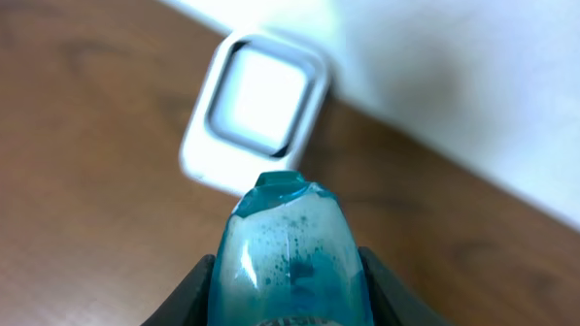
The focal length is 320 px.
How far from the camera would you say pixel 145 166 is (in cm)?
29.2

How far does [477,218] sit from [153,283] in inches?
13.20

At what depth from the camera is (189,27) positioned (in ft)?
1.097

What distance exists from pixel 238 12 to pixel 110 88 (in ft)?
0.482

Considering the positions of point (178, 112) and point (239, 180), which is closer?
point (239, 180)

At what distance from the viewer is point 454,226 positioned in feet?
1.114

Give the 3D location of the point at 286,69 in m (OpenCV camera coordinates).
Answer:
(-0.003, -0.073, 0.246)

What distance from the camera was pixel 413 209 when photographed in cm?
33.5

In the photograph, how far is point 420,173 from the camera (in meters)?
0.346

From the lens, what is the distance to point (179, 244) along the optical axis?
0.924 ft

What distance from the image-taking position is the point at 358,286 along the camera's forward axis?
7.8 centimetres

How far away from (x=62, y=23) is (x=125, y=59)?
74 millimetres

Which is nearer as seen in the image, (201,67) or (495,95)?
(495,95)

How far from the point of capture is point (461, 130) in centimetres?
31.4

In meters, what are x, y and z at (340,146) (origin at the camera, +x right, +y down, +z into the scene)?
(0.053, -0.018, 0.337)

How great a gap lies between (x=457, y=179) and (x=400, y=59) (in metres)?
0.163

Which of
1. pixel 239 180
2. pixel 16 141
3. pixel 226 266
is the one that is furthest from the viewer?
pixel 16 141

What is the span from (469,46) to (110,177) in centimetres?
31.8

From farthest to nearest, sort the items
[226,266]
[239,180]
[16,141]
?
[16,141] → [239,180] → [226,266]

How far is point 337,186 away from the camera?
326 millimetres

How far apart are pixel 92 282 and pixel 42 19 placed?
0.868 feet

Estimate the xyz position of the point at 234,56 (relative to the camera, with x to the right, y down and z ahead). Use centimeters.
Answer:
(-4.3, -8.2, 24.3)

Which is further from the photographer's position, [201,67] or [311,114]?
[201,67]
